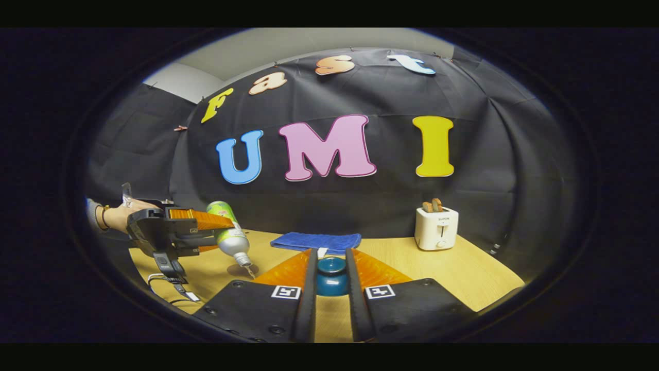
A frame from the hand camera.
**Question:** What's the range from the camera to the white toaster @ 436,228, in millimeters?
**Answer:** 364 mm

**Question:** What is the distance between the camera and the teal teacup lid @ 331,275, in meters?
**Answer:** 0.109 m

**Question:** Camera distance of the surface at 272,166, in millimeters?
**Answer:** 617 mm

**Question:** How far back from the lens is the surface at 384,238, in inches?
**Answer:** 23.1 in

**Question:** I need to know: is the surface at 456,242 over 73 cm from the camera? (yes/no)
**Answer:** No

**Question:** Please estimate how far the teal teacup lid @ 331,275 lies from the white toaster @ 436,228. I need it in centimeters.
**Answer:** 40.4 cm

